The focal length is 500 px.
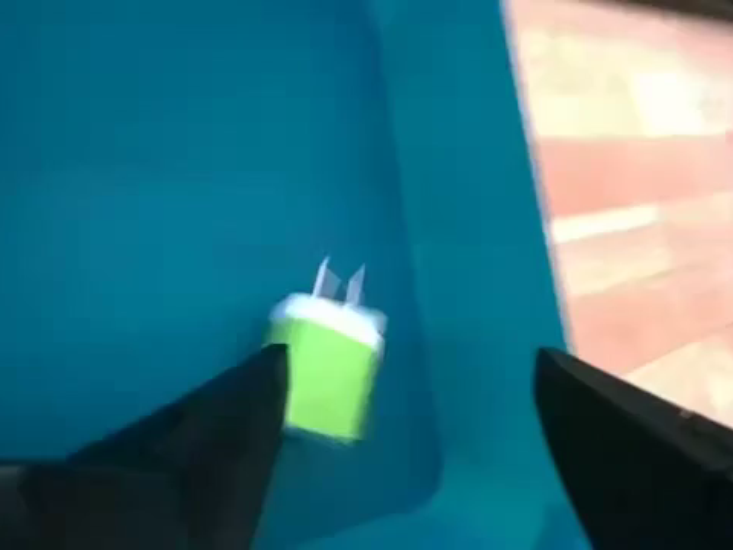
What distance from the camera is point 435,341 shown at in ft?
0.704

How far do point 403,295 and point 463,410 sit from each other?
2.14 inches

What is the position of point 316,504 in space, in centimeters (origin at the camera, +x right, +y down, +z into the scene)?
(-1.9, 8.5, 18.2)

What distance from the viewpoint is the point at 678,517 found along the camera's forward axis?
6.3 cm

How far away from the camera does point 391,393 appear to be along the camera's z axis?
0.677 feet

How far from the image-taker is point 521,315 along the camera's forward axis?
17.8 centimetres

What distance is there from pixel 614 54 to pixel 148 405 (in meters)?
0.359

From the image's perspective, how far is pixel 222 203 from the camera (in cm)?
19.0

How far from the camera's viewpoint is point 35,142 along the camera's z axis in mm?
163

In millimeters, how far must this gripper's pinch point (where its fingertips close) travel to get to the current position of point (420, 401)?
109

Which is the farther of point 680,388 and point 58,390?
point 680,388

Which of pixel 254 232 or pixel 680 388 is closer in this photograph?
pixel 254 232

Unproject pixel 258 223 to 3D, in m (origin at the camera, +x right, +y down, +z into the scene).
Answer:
(-0.043, -0.020, 0.195)

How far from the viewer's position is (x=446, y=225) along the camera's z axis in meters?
0.208

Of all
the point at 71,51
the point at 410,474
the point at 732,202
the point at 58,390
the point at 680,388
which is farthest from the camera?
the point at 732,202

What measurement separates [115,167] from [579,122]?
0.262m

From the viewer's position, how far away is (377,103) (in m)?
0.232

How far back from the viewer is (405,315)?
0.711 ft

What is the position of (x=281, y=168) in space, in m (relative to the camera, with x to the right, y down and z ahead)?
(-0.035, -0.044, 0.204)

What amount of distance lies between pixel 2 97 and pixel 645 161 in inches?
13.93

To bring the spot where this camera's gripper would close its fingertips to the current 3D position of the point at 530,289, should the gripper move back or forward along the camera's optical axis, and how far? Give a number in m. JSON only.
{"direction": "forward", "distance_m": 0.065}

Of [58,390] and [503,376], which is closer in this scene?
[58,390]

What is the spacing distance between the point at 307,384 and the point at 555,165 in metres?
0.205

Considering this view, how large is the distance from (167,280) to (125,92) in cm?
7.1

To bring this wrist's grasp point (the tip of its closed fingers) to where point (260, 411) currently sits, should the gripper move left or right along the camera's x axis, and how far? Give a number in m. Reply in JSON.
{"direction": "left", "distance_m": 0.028}

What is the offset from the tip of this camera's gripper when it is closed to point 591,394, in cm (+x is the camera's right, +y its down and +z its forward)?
(2.8, 0.0, -2.7)

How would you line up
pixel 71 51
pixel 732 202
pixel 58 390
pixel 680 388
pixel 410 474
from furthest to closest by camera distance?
pixel 732 202
pixel 680 388
pixel 410 474
pixel 71 51
pixel 58 390
